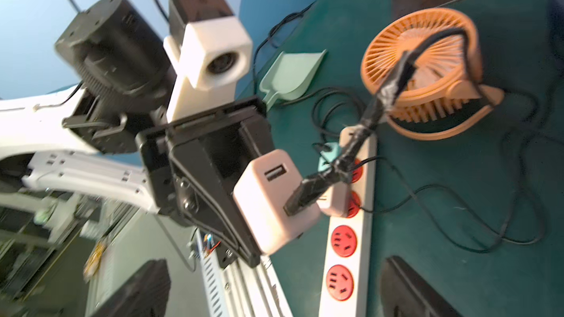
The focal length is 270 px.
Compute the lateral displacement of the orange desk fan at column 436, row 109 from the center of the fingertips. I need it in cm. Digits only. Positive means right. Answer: +20.2
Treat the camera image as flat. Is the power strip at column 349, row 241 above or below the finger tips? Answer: above
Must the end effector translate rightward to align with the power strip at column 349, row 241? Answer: yes
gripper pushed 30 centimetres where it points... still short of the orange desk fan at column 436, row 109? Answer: no
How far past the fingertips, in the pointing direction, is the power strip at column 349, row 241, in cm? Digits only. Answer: 18.4
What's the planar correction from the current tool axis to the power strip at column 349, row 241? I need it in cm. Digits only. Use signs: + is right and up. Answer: [+10.1, -18.5]
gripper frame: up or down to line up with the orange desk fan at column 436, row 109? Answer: down
